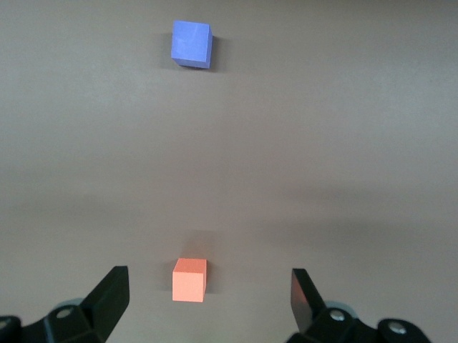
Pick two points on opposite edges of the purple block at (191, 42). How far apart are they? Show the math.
Real size ~ 7.1 cm
Endpoints: (189, 67), (193, 22)
Apparent size = sqrt((193 - 189)**2 + (67 - 22)**2) = 45 px
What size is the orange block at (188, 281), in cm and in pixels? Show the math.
Real size ~ 8.2 cm
Endpoints: (188, 301), (190, 258)
Apparent size = sqrt((190 - 188)**2 + (301 - 258)**2) = 43 px
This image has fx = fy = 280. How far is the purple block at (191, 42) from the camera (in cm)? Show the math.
Depth = focal length * real size / apparent size = 280 * 7.1 / 45 = 44.2 cm
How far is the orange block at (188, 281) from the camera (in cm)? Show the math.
Depth = focal length * real size / apparent size = 280 * 8.2 / 43 = 53.4 cm
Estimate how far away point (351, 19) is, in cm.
49.9
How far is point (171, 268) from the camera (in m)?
0.586
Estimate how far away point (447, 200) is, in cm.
55.2
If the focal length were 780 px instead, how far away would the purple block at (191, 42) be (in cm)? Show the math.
Depth = focal length * real size / apparent size = 780 * 7.1 / 45 = 123.1 cm
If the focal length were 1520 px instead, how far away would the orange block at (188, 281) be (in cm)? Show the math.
Depth = focal length * real size / apparent size = 1520 * 8.2 / 43 = 289.9 cm
